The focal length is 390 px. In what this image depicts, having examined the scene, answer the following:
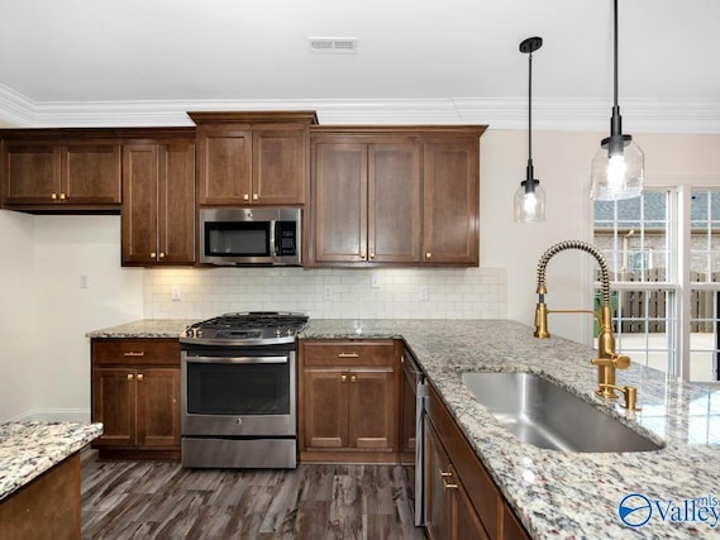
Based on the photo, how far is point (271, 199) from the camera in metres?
2.93

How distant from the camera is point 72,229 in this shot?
10.7ft

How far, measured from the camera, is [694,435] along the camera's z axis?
3.44 ft

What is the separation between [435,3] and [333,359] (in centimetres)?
219

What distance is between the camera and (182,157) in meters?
2.95

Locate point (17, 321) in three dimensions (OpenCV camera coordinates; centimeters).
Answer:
(-279, 42, 310)

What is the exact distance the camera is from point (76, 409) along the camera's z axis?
3.29 meters

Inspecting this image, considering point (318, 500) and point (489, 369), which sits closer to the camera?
point (489, 369)

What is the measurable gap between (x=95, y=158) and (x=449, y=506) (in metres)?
3.27

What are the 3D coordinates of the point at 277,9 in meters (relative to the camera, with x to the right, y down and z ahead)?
(-0.44, -1.39, 2.09)

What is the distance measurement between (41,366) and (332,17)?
358cm

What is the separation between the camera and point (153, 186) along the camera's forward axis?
2.95 metres

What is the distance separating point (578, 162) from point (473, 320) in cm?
157

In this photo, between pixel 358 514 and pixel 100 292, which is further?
pixel 100 292

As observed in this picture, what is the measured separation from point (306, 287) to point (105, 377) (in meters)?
1.60

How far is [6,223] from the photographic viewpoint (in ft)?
9.85

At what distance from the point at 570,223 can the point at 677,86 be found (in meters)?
1.20

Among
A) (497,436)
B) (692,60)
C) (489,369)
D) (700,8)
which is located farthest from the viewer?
(692,60)

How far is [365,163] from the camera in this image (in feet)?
9.85

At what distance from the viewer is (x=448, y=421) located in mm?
1388

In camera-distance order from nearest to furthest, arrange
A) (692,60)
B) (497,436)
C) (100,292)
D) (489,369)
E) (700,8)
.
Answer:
(497,436) < (489,369) < (700,8) < (692,60) < (100,292)

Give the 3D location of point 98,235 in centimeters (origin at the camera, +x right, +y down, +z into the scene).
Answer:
(-224, -29, 328)
